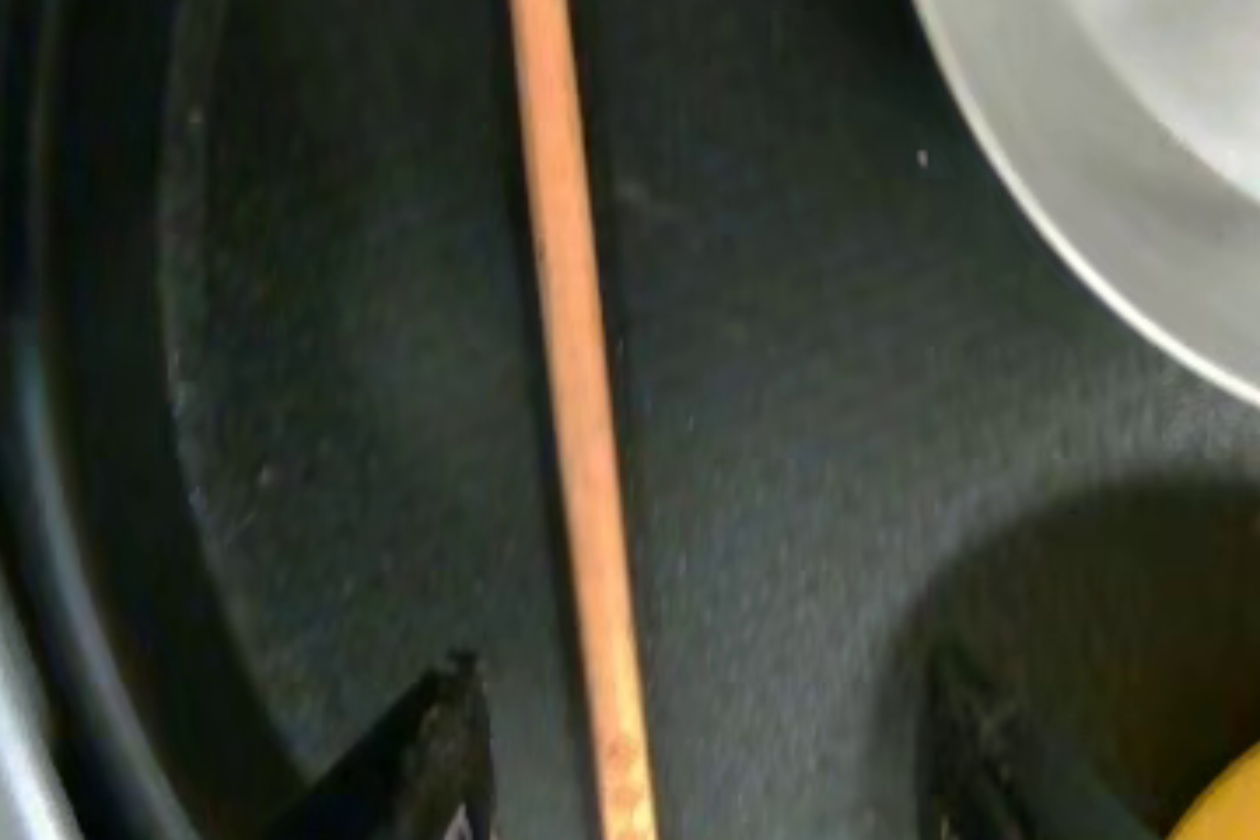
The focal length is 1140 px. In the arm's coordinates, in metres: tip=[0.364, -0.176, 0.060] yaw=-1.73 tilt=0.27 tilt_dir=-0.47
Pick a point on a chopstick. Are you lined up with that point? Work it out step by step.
Chopstick: pixel (565, 306)
Spot straight below the gripper: (668, 459)
Gap right in the picture ≈ -0.014 m
Gap up in the picture ≈ 0.022 m
Picture right, in the arm's axes = (cos(yaw), sin(yaw)) = (cos(-1.73), sin(-1.73)) = (-0.159, -0.987)
Picture up, in the arm's axes = (-sin(yaw), cos(yaw)) = (0.987, -0.159)
Move = gap right × picture right + gap up × picture up = -0.014 × (-0.159, -0.987) + 0.022 × (0.987, -0.159) = (0.024, 0.010) m
Goal = tip + move = (0.364, -0.176) + (0.024, 0.010) = (0.388, -0.166) m
Distance to move = √(0.024² + 0.010²) = 0.026 m
Lined up (within 0.02 m)? 0.026 ≥ 0.02, so no
